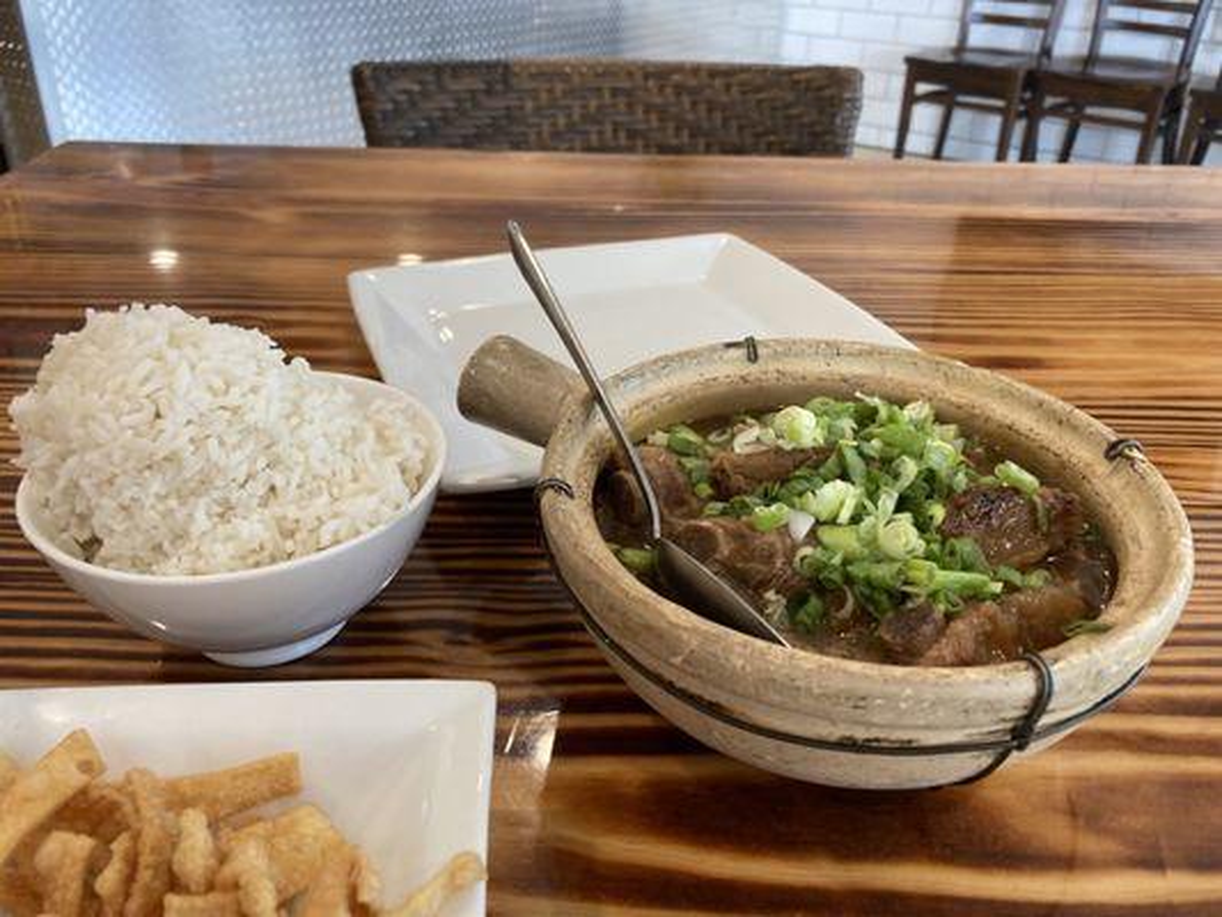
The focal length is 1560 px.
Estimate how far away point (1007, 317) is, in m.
0.824
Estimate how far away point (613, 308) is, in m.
0.814
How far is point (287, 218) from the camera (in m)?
0.951
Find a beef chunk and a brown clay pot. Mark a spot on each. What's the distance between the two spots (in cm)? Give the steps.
Beef chunk: at (1007, 626), depth ≈ 47.0 cm
Brown clay pot: at (803, 682), depth ≈ 41.8 cm
Difference in the image plane ≈ 6.8 cm
Depth difference = 47.0 - 41.8 = 5.2 cm
Distance = sqrt(difference in the image plane^2 + depth difference^2) = sqrt(6.8^2 + 5.2^2) = 8.6 cm
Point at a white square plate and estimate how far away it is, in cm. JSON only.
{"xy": [601, 312], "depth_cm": 80.8}
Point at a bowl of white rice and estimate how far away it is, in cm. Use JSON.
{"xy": [221, 484], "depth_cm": 50.4}
